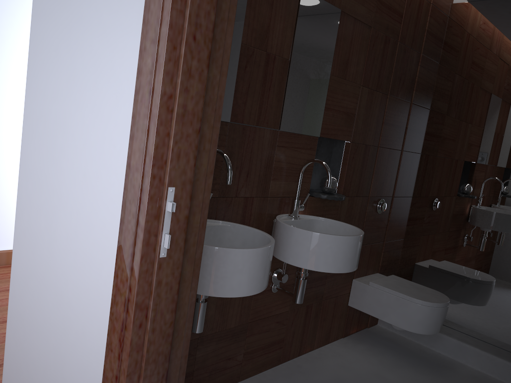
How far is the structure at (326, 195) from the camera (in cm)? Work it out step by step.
Endpoints: (309, 192), (344, 198)
Physical span: about 19.9 cm
Span in the image = sqrt((344 - 309)^2 + (198 - 192)^2) = 36 px
Focal length: about 440 px
Depth = focal length * physical span / span in the image = 440 * 19.9 / 36 = 243.2 cm
